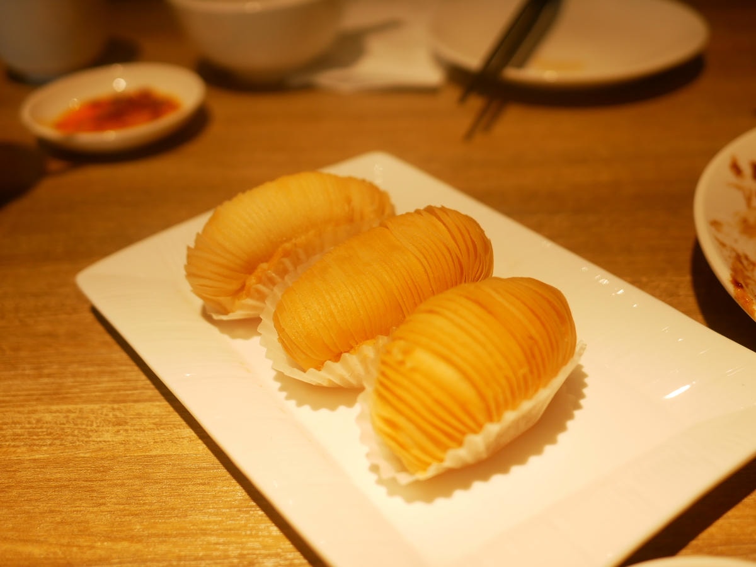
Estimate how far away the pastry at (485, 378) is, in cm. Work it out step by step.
Endpoints: (374, 367), (574, 367)
Physical span ≈ 5.9 cm
Span in the image = 574 - 374 = 200 px
Focal length ≈ 870 px
Depth = focal length × physical span / span in the image = 870 × 5.9 / 200 = 25.7 cm
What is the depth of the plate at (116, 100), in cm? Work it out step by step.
Endpoints: (23, 124), (206, 88)
Physical span ≈ 9.6 cm
Span in the image = √((206 - 23)² + (124 - 88)²) = 187 px
Depth = focal length × physical span / span in the image = 870 × 9.6 / 187 = 44.7 cm
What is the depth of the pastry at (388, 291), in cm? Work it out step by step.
Endpoints: (278, 337), (478, 223)
Physical span ≈ 7.6 cm
Span in the image = √((478 - 278)² + (337 - 223)²) = 230 px
Depth = focal length × physical span / span in the image = 870 × 7.6 / 230 = 28.7 cm
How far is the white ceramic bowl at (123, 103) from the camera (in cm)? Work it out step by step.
Endpoints: (23, 125), (205, 89)
Physical span ≈ 9.6 cm
Span in the image = √((205 - 23)² + (125 - 89)²) = 186 px
Depth = focal length × physical span / span in the image = 870 × 9.6 / 186 = 44.9 cm
